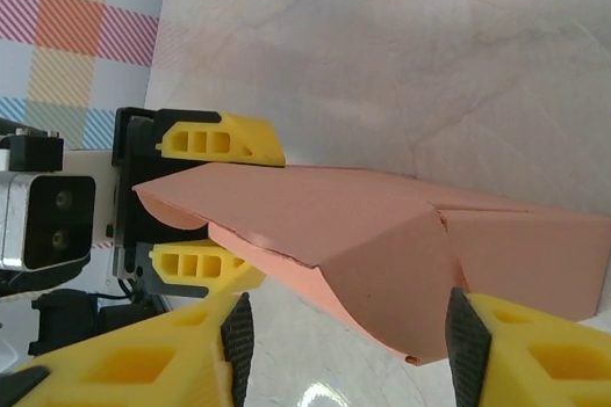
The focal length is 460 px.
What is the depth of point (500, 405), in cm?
6.4
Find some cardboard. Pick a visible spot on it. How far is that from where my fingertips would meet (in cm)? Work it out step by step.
Where the fingertips would meet: at (350, 318), depth ≈ 9.3 cm
Cardboard: at (375, 246), depth ≈ 11.1 cm
Ahead = object depth − fingertip depth = 11.1 − 9.3 = 1.8 cm
Right of the fingertips ≈ 0.6 cm
Down from the fingertips ≈ -1.1 cm
Total distance = √(ahead² + right² + down²) = √(1.8² + 0.6² + (-1.1)²) = 2.2 cm
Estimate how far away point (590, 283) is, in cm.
17.0
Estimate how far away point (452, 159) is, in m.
0.242
